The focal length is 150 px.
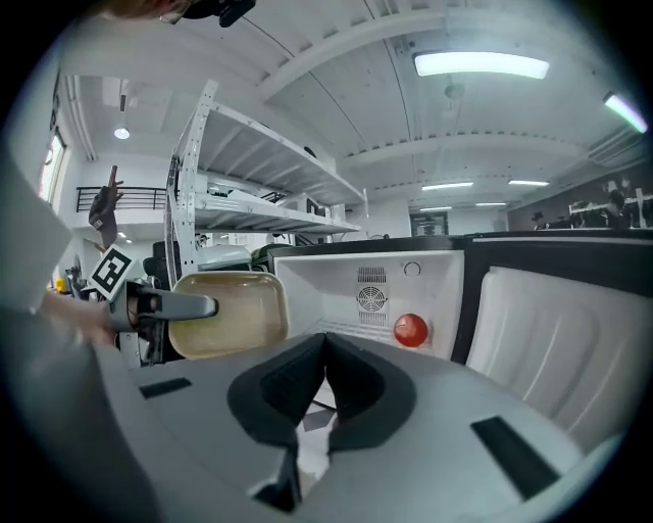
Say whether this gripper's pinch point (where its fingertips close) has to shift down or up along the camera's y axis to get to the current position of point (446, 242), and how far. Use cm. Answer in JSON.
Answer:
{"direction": "up", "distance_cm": 7.8}

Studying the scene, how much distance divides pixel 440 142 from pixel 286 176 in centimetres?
256.1

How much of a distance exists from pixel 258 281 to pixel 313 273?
27.4 cm

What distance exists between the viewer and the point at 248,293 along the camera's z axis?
8.38 inches

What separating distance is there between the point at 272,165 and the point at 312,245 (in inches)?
39.01

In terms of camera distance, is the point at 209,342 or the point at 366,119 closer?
the point at 209,342

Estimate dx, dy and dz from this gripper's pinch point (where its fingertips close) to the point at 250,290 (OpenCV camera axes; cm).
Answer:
(-10.7, -0.6, 10.9)

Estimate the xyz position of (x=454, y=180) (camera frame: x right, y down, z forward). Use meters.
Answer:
(3.380, -2.084, 3.088)

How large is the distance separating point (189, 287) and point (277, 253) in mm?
209

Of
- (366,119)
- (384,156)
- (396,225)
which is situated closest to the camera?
(366,119)

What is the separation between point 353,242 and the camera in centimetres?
26.9

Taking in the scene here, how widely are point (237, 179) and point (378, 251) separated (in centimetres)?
130.8

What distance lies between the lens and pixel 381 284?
44.9cm

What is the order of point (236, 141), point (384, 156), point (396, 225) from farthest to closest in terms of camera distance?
point (396, 225), point (384, 156), point (236, 141)

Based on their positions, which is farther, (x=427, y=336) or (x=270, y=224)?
(x=270, y=224)

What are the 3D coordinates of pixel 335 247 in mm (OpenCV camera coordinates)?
(17, -22, 287)

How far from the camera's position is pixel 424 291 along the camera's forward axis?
391 mm

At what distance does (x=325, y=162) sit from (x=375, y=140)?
3.042ft

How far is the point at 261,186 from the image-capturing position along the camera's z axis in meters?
1.305

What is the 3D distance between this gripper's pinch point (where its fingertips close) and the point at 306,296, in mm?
361

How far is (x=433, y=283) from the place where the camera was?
0.358 metres

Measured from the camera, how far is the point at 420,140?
191.8cm

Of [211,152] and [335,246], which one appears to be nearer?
[335,246]

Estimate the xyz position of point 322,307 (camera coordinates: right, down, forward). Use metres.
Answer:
(-0.012, 0.175, 0.538)

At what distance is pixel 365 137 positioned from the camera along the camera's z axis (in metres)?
2.003

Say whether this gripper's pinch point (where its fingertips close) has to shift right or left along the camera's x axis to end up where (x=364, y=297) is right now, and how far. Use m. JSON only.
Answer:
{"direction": "right", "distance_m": 0.130}

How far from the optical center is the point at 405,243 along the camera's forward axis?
229 millimetres
